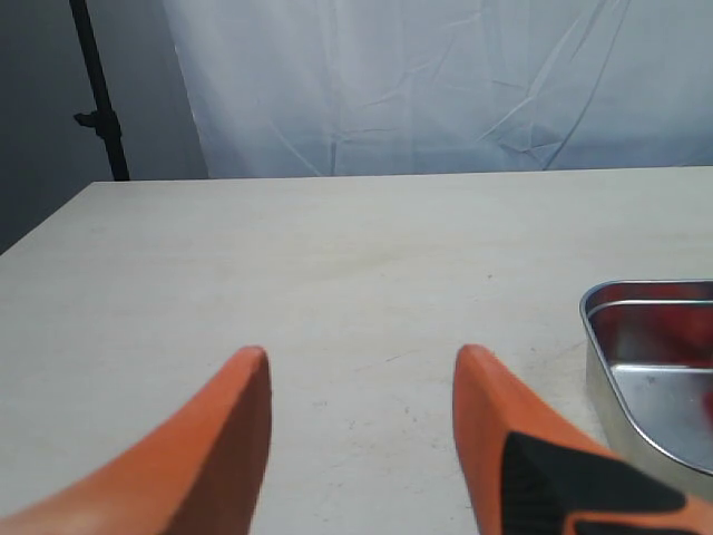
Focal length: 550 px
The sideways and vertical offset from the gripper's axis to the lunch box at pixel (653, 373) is 0.200 meters right and 0.142 meters down.
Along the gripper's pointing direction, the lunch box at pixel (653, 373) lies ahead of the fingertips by 0.218 meters.
